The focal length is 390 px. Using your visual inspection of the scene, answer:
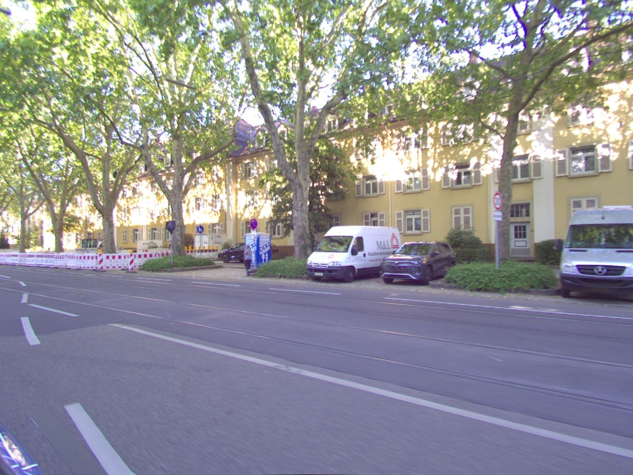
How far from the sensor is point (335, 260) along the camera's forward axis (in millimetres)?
15961

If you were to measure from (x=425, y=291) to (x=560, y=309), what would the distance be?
4.71m

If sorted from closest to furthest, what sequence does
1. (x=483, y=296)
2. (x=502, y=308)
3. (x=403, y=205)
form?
(x=502, y=308)
(x=483, y=296)
(x=403, y=205)

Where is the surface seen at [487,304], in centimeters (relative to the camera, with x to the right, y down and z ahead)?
(446, 169, 1037)

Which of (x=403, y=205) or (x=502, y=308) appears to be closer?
(x=502, y=308)

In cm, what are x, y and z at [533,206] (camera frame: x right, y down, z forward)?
(1301, -183, 2385)

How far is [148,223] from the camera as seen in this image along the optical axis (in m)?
49.7

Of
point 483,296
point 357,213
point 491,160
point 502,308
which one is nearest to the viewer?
point 502,308

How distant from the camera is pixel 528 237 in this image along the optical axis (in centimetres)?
2418

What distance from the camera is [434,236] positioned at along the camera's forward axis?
2763cm

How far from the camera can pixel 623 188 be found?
21349mm

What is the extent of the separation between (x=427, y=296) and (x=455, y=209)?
15858 mm

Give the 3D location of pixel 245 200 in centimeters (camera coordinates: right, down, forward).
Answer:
(-718, -360, 3945)

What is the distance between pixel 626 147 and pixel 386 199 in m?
14.3

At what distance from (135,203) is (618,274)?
5261 cm

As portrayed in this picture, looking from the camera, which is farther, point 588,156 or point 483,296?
point 588,156

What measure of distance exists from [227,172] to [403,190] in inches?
764

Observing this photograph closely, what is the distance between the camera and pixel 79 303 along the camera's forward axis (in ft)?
35.2

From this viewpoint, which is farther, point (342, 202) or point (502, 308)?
point (342, 202)

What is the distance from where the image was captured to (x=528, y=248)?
24.2m

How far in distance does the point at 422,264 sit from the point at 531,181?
1358cm

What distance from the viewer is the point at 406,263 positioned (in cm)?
1465

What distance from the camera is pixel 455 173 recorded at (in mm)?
26998
